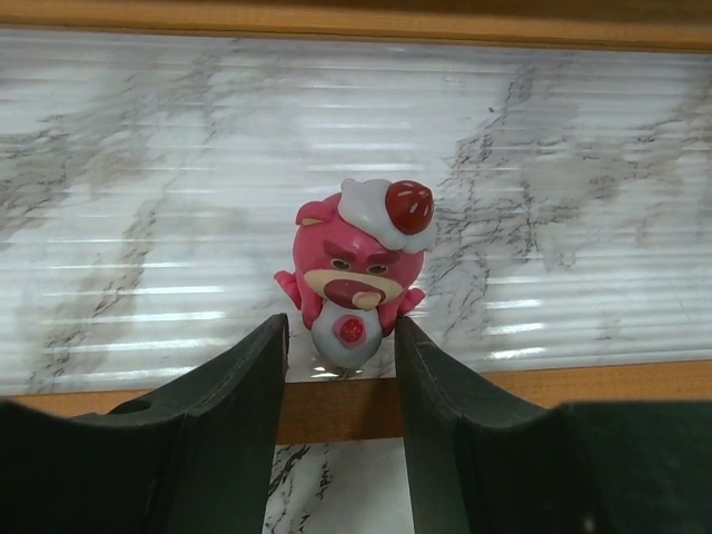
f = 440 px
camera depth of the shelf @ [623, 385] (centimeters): 16
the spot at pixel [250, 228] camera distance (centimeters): 18
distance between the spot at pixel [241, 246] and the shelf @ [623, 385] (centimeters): 16
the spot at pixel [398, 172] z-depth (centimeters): 20
